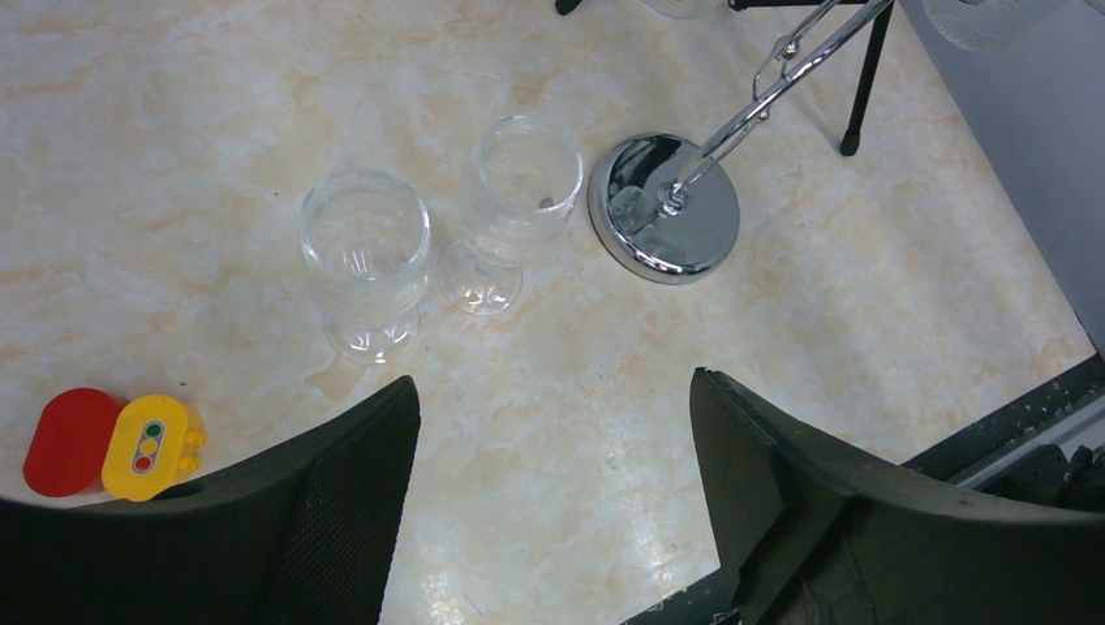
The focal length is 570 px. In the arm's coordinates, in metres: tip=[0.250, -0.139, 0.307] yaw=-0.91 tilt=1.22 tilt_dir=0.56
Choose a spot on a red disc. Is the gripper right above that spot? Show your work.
Red disc: pixel (67, 452)
Spot straight below the gripper: (456, 466)
Gap right in the image ≈ -0.229 m
Gap up in the image ≈ -0.002 m
Image right, in the arm's axes = (cos(yaw), sin(yaw)) = (cos(-0.91), sin(-0.91)) = (0.614, -0.790)
Image up, in the arm's axes = (-sin(yaw), cos(yaw)) = (0.790, 0.614)
Move = gap right × image right + gap up × image up = -0.229 × (0.614, -0.790) + (-0.002) × (0.790, 0.614) = (-0.142, 0.180) m
New position = tip + move = (0.250, -0.139) + (-0.142, 0.180) = (0.108, 0.041) m
Distance to move = √((-0.142)² + 0.180²) = 0.229 m
Lined up (within 0.02 m)? 0.229 ≥ 0.02, so no
